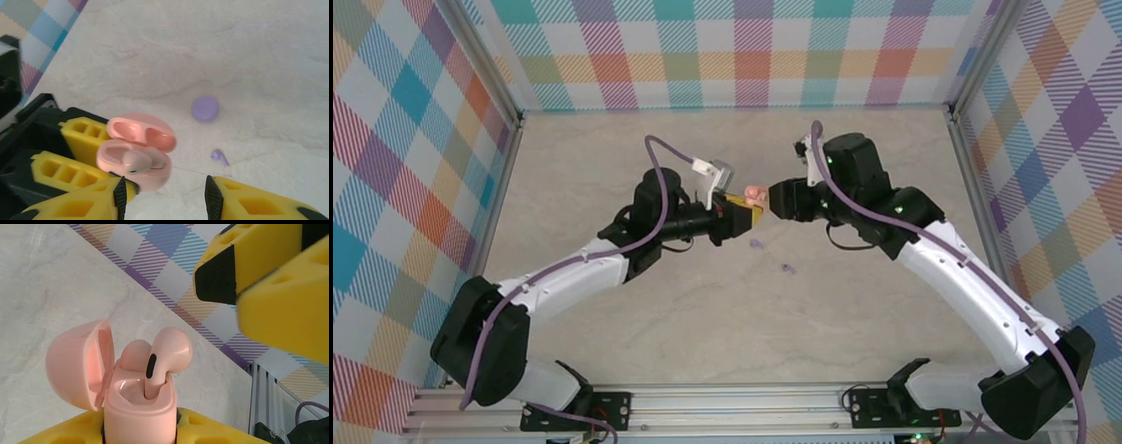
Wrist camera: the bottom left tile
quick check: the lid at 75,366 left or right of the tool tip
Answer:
left
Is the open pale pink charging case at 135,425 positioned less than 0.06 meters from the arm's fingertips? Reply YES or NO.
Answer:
YES
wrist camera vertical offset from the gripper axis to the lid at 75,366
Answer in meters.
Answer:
0.04 meters up
